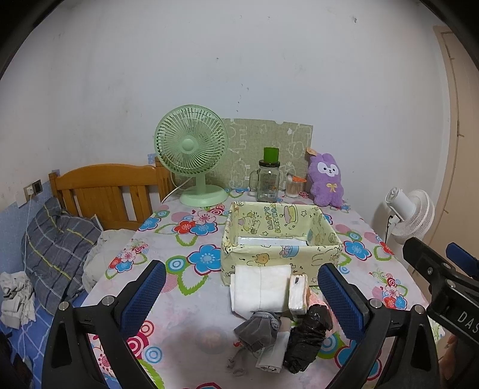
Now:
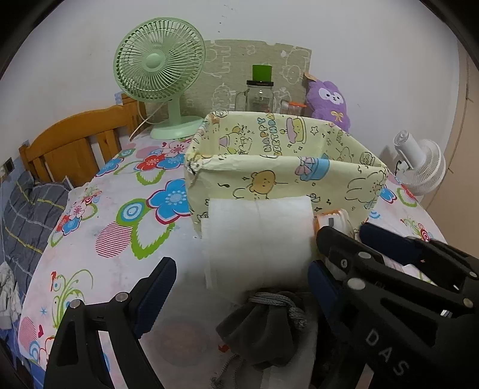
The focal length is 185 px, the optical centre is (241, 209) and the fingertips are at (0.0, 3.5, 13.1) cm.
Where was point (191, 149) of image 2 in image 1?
[225, 238]
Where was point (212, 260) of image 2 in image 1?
[235, 298]
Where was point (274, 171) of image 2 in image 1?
[268, 253]
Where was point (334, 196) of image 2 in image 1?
[304, 264]
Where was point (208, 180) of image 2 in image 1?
[234, 256]
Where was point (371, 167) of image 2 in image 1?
[328, 246]
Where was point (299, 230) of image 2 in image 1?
[281, 283]
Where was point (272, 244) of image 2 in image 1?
[266, 289]
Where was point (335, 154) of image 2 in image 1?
[316, 231]
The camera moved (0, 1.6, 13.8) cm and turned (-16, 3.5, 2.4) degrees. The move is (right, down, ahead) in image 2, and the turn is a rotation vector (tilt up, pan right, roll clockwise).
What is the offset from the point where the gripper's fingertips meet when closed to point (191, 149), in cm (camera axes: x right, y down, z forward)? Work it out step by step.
In image 1: (225, 238)
Lens distortion: too large to triangulate
Depth by eye ≈ 14.0 cm
Right of the camera ≈ -4.0 cm
Down from the camera ≈ -4.9 cm
Offset = (right, down, depth) - fingertips = (-4.0, -4.9, 14.0) - (0.0, 3.5, 13.1) = (-4.0, -8.4, 0.9) cm
Would the fingertips close on that exact spot? no
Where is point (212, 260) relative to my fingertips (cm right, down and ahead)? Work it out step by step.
In image 1: (235, 298)
Lens distortion: too large to triangulate
Depth by eye ≈ 11.6 cm
Right of the camera = (x - centre x) * depth / focal length = (212 - 241) * 11.6 / 185 = -1.8 cm
Down from the camera = (y - centre y) * depth / focal length = (260 - 209) * 11.6 / 185 = 3.2 cm
Offset = (right, down, depth) - fingertips = (-1.8, 3.2, 11.6) - (0.0, 3.5, 13.1) = (-1.8, -0.3, -1.5) cm
Would the fingertips close on that exact spot? yes
